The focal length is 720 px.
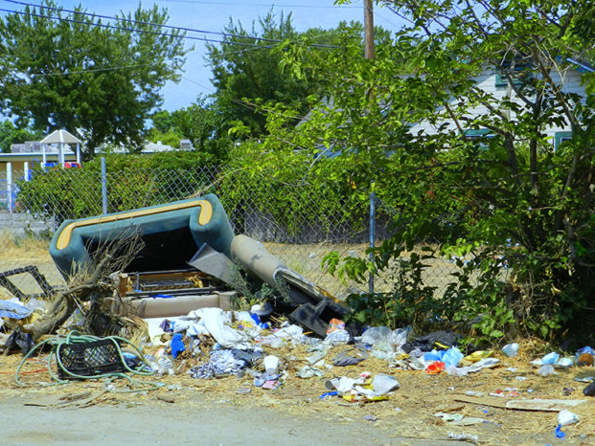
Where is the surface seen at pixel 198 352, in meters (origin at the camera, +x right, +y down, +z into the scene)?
(-0.81, 1.07, 5.94)

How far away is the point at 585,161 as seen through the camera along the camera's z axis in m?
5.48

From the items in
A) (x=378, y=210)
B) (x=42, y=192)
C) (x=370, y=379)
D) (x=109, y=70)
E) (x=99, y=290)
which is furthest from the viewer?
(x=109, y=70)

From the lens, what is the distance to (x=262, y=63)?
36.9 metres

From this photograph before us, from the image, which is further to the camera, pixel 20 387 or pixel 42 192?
pixel 42 192

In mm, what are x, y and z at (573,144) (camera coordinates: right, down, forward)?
(1929, -546, 5009)

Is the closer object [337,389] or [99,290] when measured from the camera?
[337,389]

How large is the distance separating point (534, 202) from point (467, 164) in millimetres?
610

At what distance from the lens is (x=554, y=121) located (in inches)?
223

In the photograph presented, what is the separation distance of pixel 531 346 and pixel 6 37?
1365 inches

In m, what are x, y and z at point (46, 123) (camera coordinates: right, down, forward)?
(-12.57, -4.97, 36.36)

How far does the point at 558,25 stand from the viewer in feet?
18.2

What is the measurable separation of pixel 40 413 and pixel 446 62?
3663mm

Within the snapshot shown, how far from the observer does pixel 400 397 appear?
4926mm

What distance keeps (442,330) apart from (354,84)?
7.47ft

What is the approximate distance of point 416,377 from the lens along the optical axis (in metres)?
5.42

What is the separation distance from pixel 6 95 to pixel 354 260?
1299 inches

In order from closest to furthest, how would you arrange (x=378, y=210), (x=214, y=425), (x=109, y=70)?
(x=214, y=425), (x=378, y=210), (x=109, y=70)

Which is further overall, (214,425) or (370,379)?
(370,379)

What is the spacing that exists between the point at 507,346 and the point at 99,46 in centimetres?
3245

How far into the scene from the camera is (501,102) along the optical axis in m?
5.78

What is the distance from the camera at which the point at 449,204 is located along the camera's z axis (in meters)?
6.15

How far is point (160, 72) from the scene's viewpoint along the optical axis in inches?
1452
